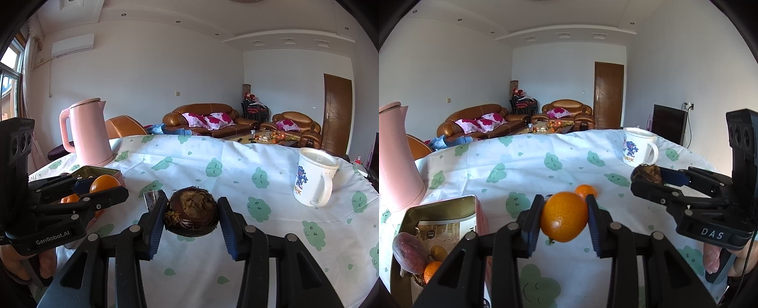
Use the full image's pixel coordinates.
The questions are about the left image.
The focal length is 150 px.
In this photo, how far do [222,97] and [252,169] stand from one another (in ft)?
12.36

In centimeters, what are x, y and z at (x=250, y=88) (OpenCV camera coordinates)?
(185.6, -237.0, 389.4)

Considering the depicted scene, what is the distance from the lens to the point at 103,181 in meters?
0.14

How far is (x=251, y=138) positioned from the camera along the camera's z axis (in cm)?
182.8

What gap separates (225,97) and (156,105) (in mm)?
2051

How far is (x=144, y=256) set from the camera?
0.06m

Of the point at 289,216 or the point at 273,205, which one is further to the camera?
the point at 273,205

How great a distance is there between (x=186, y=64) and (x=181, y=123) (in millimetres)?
1484

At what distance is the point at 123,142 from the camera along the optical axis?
51.4 centimetres

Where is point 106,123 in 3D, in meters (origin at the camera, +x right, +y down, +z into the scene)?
(-0.990, -0.465, 1.445)

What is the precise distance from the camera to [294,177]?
0.29 metres

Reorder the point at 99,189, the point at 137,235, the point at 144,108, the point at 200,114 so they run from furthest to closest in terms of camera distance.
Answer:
the point at 200,114
the point at 144,108
the point at 99,189
the point at 137,235

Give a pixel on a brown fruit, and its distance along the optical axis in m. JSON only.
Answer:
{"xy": [192, 218], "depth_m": 0.099}

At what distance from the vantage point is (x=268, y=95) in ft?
11.45

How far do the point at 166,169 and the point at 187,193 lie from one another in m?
0.28

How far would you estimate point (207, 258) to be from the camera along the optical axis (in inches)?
6.09

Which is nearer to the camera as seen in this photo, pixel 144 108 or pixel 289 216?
pixel 289 216

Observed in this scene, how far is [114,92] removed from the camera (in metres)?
2.04
